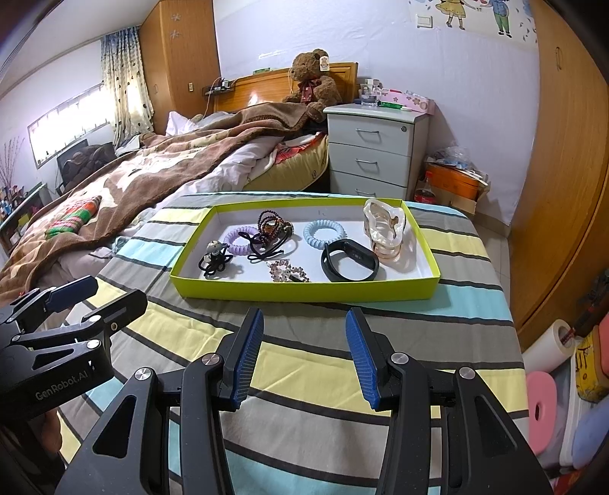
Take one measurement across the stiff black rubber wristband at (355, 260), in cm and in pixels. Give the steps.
Real size ≈ 6.2 cm
Edges: (320, 260), (378, 260)
Size in pixels = 378 − 320 = 58 px
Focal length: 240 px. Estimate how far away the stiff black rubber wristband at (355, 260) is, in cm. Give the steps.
Distance = focal length × real size ÷ size in pixels = 240 × 6.2 ÷ 58 = 25.7 cm
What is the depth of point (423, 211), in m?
0.34
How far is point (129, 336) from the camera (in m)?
0.20
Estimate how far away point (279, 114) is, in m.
1.00
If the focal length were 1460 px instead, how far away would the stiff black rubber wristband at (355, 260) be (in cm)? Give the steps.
Distance = focal length × real size ÷ size in pixels = 1460 × 6.2 ÷ 58 = 156.1 cm
